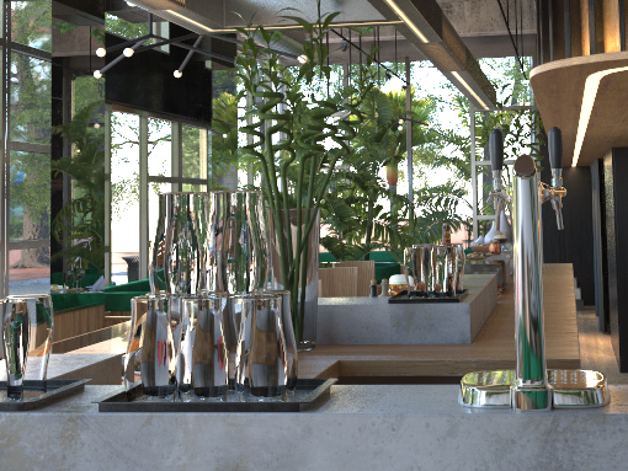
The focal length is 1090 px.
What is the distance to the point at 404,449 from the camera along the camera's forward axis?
2.05 m

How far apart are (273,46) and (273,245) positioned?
9569 mm

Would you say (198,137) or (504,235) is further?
(198,137)

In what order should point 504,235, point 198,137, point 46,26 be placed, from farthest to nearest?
point 198,137 > point 46,26 > point 504,235

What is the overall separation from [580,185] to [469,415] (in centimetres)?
1422

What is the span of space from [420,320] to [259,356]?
2094 millimetres

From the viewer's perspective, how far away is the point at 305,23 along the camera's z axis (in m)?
4.14

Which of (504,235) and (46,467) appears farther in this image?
(504,235)

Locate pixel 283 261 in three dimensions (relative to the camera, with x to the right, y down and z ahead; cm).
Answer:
(-11, 9, 403)

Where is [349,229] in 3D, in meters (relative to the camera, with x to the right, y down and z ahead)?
(0.41, -0.08, 12.80)

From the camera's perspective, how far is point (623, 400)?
209 centimetres

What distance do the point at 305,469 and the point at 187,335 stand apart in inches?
13.6

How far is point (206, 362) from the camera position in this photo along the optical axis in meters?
2.18

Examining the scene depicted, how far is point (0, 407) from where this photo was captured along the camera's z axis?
2251 mm

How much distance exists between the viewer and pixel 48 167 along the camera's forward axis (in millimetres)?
8920

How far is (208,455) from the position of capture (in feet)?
7.02

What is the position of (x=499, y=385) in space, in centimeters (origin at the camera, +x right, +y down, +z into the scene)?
(35, 28, 209)

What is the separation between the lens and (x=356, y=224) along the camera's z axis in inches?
501

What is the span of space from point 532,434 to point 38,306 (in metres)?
1.06

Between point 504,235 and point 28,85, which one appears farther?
point 28,85

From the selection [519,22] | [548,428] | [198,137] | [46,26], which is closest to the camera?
[548,428]

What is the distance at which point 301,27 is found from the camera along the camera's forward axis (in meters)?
4.46

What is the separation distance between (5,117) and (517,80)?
360 inches
